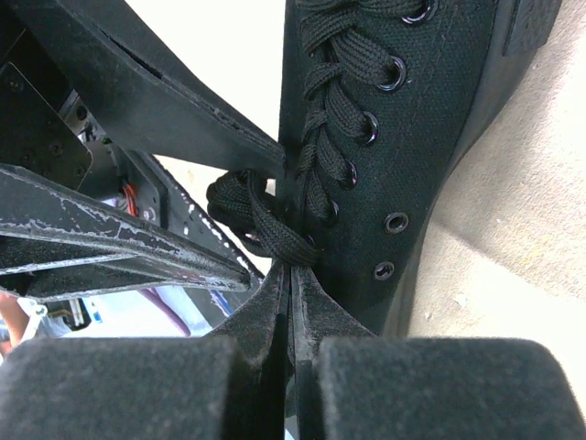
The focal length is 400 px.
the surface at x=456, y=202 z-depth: 15.2 centimetres
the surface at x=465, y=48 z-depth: 9.6 centimetres
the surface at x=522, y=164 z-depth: 13.0 centimetres
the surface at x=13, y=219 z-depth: 9.1 centimetres
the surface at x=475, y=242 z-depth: 15.1 centimetres
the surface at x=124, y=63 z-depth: 11.3 centimetres
